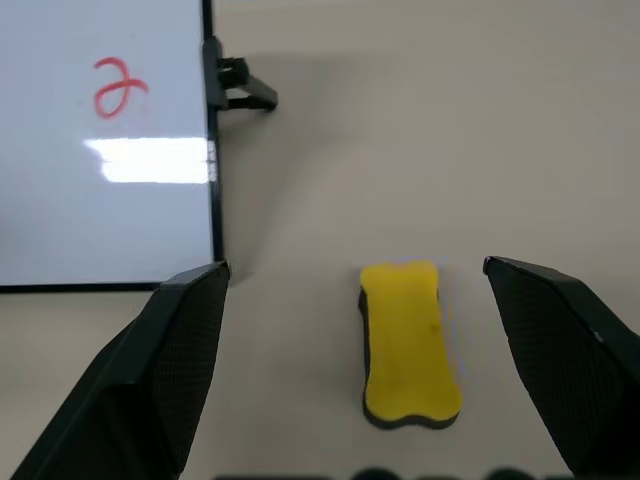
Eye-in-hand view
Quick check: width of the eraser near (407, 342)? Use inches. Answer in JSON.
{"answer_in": 1.4}
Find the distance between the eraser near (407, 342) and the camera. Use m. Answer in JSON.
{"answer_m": 0.173}
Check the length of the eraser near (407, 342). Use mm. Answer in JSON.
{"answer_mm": 72}
